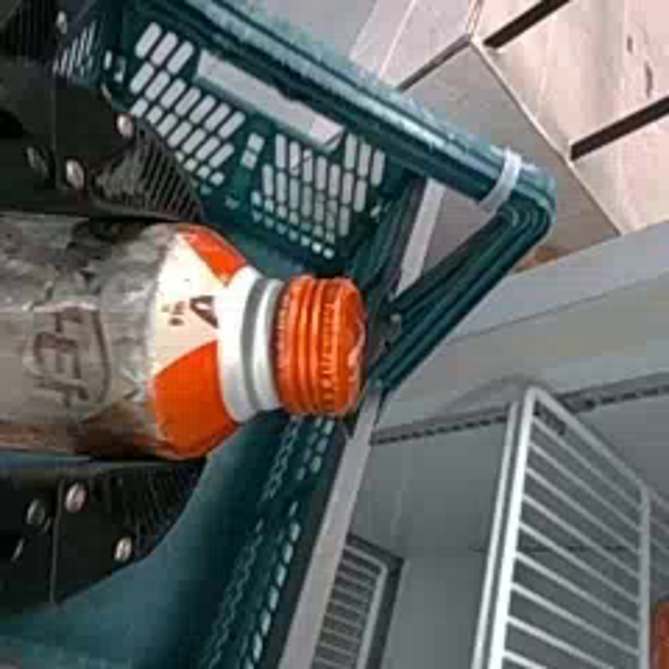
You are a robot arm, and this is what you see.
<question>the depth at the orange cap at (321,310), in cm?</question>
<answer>I'd say 16.0 cm.</answer>
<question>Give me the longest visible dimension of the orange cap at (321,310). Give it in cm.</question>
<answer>3.7 cm end to end.</answer>
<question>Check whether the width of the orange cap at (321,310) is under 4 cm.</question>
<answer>Yes</answer>
